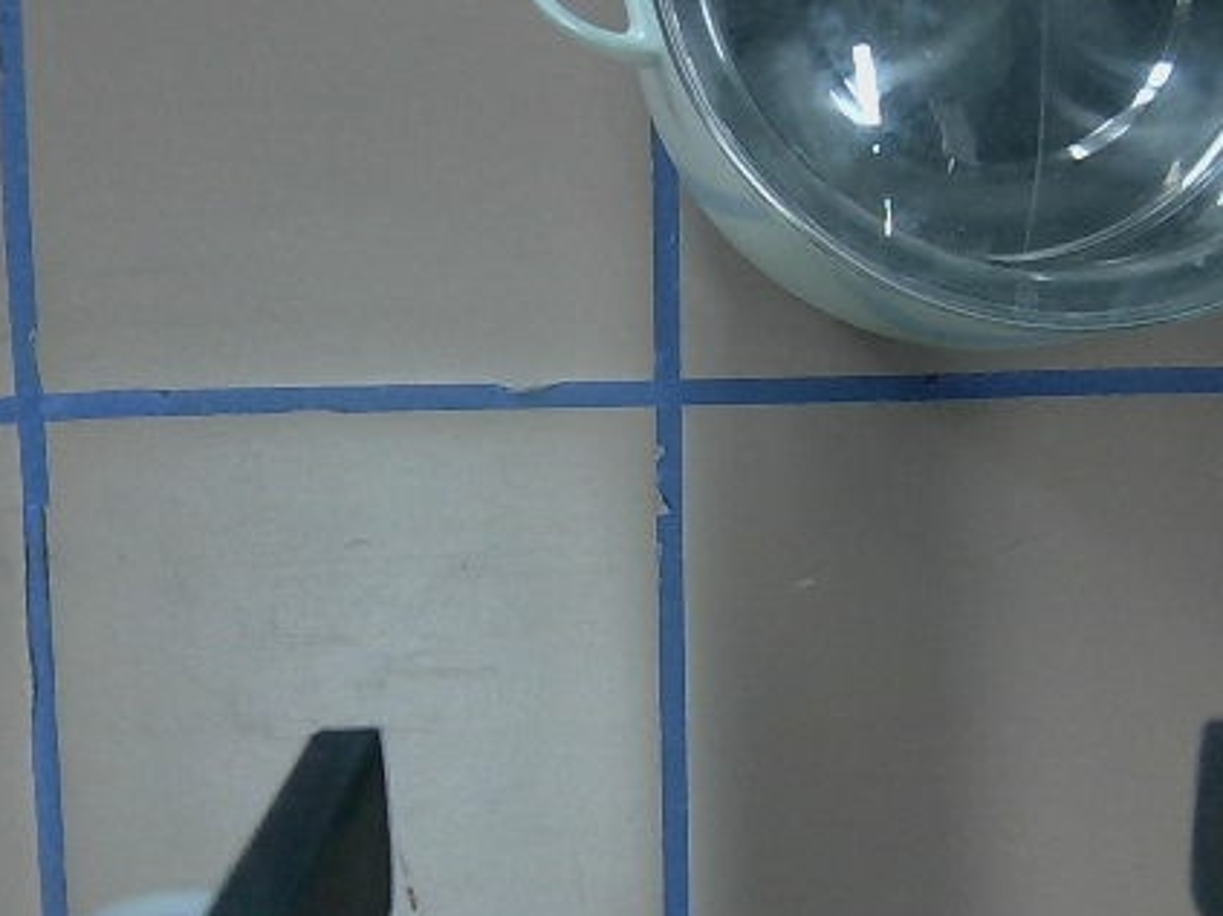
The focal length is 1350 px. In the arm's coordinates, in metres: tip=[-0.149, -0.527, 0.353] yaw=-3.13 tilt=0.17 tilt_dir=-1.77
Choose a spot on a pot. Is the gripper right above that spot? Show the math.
Pot: at (1030, 41)
Going straight down, the gripper lands at: (712, 499)
Error right in the picture ~ 0.094 m
Error up in the picture ~ 0.142 m
Picture right, in the arm's axes = (cos(yaw), sin(yaw)) = (cos(-3.13), sin(-3.13)) = (-1.000, -0.012)
Picture up, in the arm's axes = (-sin(yaw), cos(yaw)) = (0.012, -1.000)
Move = error right * picture right + error up * picture up = 0.094 * (-1.000, -0.012) + 0.142 * (0.012, -1.000) = (-0.092, -0.143) m
Target = tip + move = (-0.149, -0.527) + (-0.092, -0.143) = (-0.241, -0.670) m
Length of the move = sqrt((-0.092)**2 + (-0.143)**2) = 0.170 m
Lined up (within 0.02 m)? 0.170 >= 0.02, so no
